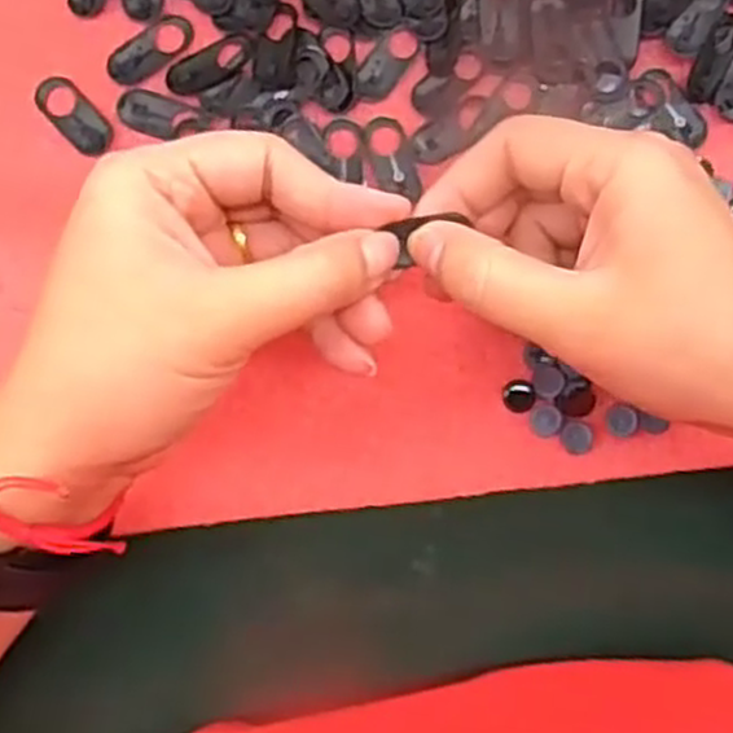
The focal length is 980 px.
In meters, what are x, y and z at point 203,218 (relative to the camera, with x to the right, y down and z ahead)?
(-0.044, -0.042, 0.276)

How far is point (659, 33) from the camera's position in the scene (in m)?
0.31

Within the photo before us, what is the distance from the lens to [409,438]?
33.7 cm

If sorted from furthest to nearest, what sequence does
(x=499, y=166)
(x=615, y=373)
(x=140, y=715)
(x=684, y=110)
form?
(x=140, y=715), (x=684, y=110), (x=499, y=166), (x=615, y=373)

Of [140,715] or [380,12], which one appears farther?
[140,715]

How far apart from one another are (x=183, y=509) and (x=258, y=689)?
71mm

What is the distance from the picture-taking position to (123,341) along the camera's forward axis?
9.88 inches

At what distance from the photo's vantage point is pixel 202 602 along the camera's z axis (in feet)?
1.17

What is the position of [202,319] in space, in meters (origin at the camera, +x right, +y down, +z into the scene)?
(-0.040, -0.013, 0.249)

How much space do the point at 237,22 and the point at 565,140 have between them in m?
0.14

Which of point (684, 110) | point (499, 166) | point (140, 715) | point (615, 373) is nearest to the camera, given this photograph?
point (615, 373)

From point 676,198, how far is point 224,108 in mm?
164

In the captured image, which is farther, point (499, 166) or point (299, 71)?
point (299, 71)

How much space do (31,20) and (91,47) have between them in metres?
0.02

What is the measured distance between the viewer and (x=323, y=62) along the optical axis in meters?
0.33

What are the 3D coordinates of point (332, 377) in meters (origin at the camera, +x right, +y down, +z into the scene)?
(-0.011, 0.003, 0.340)

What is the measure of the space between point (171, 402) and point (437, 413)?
108 millimetres

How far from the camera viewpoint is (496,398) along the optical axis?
333mm

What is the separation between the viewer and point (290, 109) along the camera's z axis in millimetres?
331

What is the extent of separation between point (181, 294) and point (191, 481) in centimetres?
10.8

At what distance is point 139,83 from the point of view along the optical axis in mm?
337

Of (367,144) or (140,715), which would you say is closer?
(367,144)

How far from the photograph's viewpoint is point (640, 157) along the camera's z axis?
0.806 ft
